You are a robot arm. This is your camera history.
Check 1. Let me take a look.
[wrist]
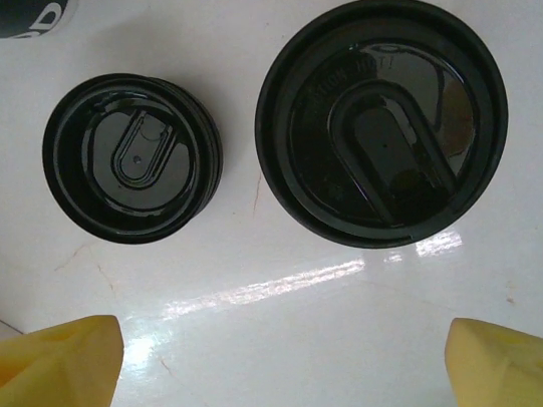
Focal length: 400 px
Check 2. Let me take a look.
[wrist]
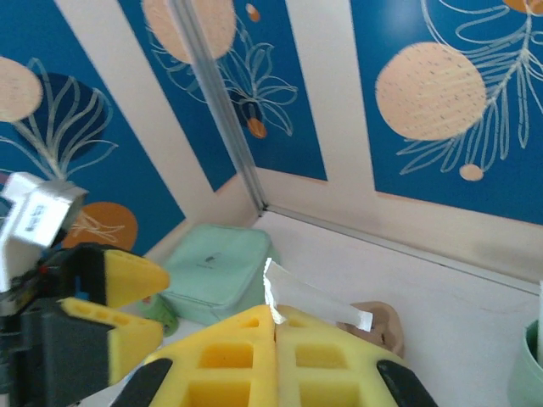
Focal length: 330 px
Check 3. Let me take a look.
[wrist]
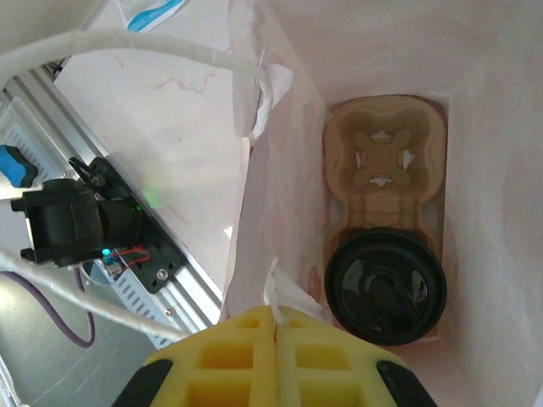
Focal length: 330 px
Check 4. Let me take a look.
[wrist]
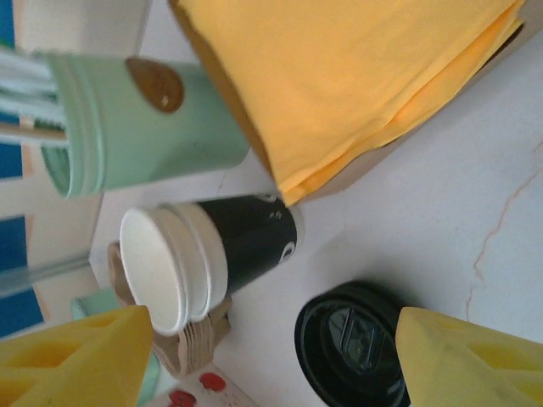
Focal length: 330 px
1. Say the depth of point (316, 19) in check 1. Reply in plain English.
It's roughly 130 mm from the lens.
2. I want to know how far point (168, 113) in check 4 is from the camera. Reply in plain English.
The depth is 252 mm.
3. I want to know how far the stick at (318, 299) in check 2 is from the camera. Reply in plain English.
Close to 105 mm.
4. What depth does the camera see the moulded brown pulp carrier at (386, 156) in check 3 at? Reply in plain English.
Around 346 mm.
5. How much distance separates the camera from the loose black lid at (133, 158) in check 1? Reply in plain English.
Roughly 223 mm.
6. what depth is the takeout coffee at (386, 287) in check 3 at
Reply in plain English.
Somewhere near 239 mm.
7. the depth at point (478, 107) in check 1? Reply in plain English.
Depth: 122 mm.
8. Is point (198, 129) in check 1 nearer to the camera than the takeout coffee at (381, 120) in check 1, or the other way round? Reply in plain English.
That's the takeout coffee at (381, 120) in check 1.
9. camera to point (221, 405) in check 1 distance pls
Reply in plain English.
309 mm from the camera.
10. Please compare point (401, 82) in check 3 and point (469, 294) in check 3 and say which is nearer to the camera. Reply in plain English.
I'd say point (469, 294) in check 3.
